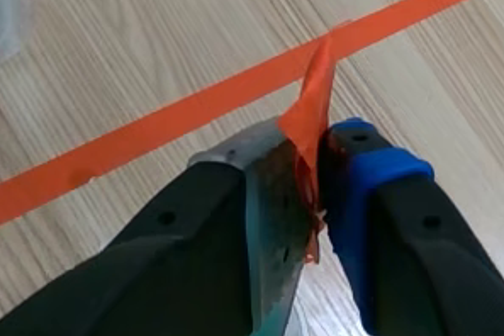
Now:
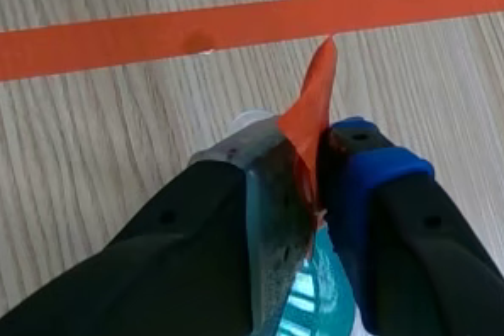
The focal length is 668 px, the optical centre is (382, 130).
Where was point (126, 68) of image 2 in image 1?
[26, 217]
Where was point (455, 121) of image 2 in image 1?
hidden
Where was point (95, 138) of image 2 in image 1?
[17, 280]
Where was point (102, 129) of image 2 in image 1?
[21, 272]
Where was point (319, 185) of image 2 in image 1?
on the gripper
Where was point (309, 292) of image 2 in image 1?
out of view
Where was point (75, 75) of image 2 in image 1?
out of view
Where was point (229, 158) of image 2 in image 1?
on the gripper
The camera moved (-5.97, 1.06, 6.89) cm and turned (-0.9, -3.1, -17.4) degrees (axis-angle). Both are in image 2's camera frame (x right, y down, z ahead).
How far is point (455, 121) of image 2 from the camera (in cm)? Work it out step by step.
Match in image 1: hidden, so can't triangulate
Depth ≈ 32.9 cm
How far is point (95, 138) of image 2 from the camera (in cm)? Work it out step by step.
Match in image 1: (17, 280)
Lens distortion: too large to triangulate
Depth ≈ 25.6 cm
